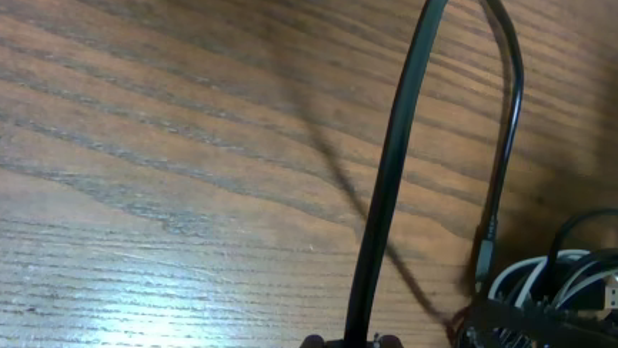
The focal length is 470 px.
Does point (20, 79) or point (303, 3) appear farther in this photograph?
point (303, 3)

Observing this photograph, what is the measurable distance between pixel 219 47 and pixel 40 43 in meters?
0.06

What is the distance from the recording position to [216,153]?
7.14 inches

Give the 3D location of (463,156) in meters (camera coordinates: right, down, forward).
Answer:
(0.072, -0.008, 0.212)

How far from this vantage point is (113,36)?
166 millimetres

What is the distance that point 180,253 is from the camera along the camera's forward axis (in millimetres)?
183

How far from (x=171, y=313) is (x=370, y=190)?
0.313ft

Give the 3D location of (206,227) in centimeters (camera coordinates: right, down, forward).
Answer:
(-4.0, 2.1, 18.5)

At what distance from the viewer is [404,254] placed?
8.35 inches

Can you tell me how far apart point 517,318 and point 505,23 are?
0.13 meters

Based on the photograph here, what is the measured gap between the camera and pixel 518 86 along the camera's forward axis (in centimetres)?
21.2

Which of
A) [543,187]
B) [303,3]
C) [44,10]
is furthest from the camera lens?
[543,187]

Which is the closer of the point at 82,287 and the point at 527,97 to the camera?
the point at 82,287

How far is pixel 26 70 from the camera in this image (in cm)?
16.1

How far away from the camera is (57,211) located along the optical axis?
0.17 meters

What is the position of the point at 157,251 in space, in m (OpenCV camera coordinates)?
(-0.057, 0.030, 0.181)

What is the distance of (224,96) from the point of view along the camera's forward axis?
0.18 metres

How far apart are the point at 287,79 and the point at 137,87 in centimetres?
5.4

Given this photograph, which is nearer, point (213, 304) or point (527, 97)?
point (213, 304)

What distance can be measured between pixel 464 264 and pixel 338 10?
133 millimetres

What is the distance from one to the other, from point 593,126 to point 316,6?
15.9cm

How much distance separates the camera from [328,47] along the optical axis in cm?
18.7

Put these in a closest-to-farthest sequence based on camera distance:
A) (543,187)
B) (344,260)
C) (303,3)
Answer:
(303,3)
(344,260)
(543,187)
